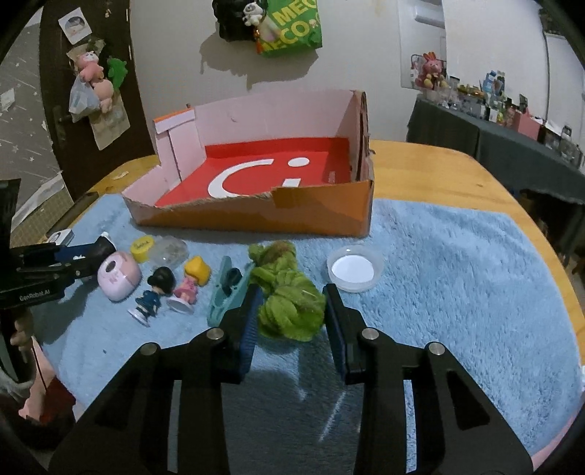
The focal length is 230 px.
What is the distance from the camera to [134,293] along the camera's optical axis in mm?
166

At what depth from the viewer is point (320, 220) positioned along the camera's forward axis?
0.178 m

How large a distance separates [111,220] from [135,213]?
96mm

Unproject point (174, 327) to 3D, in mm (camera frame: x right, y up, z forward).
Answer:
(-82, -55, 140)

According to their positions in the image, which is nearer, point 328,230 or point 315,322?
point 315,322

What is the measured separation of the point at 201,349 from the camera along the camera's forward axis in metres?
0.069

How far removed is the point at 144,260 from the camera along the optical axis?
19.3cm

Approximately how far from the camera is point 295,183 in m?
0.256

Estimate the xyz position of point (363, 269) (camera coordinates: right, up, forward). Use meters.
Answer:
(0.056, -0.012, 0.156)

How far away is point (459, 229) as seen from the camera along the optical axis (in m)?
0.165

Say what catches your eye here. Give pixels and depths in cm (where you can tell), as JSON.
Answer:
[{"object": "teal clip", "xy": [227, 292]}, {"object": "wall", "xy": [347, 42]}, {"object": "shallow white-bottomed plastic dish", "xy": [354, 272], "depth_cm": 15.5}]

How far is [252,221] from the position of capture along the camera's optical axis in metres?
0.193

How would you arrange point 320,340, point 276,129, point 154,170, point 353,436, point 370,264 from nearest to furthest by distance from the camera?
point 353,436
point 320,340
point 370,264
point 154,170
point 276,129

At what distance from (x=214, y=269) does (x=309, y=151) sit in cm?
24.6

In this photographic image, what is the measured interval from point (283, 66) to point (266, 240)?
1.181 meters

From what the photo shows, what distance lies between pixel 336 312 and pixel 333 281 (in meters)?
0.060

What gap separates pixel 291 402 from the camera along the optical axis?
10.0cm

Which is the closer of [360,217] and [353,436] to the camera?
[353,436]
